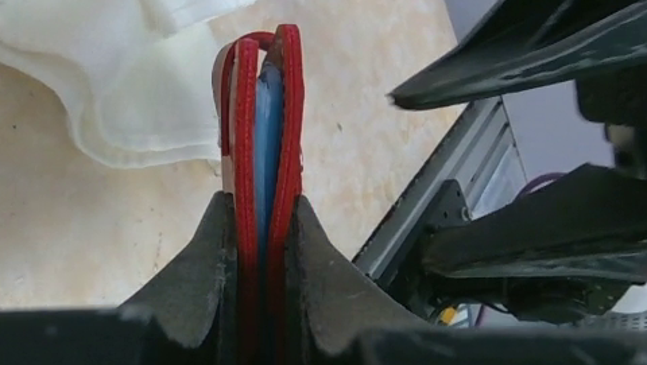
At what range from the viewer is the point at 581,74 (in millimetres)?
150

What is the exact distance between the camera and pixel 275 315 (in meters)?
0.105

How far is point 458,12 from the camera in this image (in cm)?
70.6

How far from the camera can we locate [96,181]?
0.846 feet

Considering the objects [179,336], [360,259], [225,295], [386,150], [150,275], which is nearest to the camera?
[179,336]

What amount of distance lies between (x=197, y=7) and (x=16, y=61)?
0.291 ft

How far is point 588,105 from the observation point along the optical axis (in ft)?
0.677

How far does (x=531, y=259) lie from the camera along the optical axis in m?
0.171

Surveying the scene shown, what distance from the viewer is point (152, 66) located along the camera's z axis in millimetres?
269

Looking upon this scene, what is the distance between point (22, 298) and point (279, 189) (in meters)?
0.166

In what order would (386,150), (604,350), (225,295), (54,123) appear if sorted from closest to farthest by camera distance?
(604,350) < (225,295) < (54,123) < (386,150)

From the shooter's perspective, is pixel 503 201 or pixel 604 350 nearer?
pixel 604 350

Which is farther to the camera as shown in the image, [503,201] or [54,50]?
[503,201]

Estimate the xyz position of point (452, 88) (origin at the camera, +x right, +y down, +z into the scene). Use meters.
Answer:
(0.032, -0.024, 0.152)

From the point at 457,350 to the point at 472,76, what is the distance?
126mm

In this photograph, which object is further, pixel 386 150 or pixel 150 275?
pixel 386 150

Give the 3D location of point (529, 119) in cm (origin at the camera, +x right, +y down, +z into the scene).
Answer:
(25.2, -8.0, 74.5)

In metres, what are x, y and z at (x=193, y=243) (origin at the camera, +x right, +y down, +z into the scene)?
(-0.025, 0.011, 0.108)

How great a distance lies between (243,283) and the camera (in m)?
0.104

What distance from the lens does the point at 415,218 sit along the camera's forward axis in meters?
0.509

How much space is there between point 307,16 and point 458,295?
24.6 centimetres

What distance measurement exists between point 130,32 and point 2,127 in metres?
0.065

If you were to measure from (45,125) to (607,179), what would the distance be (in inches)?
8.55
